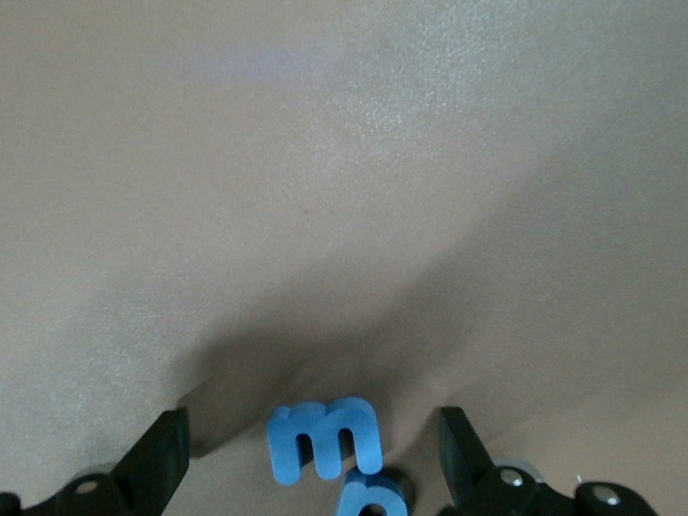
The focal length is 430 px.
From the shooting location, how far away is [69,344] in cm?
14.7

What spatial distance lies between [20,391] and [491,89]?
190 millimetres

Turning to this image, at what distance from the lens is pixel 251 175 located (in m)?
0.142

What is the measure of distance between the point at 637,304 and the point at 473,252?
59 mm

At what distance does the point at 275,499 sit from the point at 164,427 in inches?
1.94

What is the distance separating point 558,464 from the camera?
14.9cm

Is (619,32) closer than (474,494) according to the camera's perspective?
No

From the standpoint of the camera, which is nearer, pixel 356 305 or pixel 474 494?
pixel 474 494

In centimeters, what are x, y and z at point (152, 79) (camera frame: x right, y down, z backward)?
(-6.3, -5.9, -13.9)

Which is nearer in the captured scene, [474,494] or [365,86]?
[474,494]

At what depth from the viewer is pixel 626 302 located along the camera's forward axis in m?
0.144

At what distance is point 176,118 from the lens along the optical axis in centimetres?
14.0

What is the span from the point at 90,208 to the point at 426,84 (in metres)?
0.119

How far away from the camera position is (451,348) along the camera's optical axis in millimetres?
146

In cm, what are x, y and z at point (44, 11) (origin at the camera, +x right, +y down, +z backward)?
(-9.7, -8.0, -13.8)

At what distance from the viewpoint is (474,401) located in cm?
14.7

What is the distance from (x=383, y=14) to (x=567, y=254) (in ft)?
0.324

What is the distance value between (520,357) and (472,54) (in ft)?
0.334

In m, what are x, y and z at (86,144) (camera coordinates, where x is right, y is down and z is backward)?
(-0.086, -0.038, -0.141)

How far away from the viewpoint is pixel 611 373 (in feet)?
0.479

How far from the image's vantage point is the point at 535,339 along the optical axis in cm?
14.5
